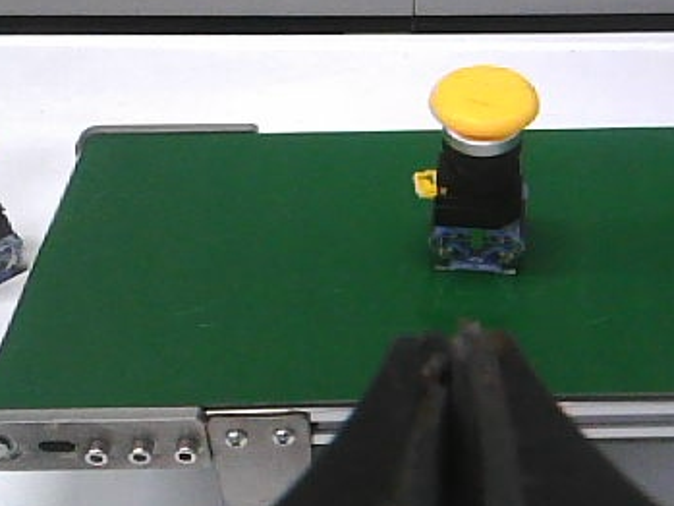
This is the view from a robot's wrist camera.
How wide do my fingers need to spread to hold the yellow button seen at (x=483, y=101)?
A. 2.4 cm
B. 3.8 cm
B
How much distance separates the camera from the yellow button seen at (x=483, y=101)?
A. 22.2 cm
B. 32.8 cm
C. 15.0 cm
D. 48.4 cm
B
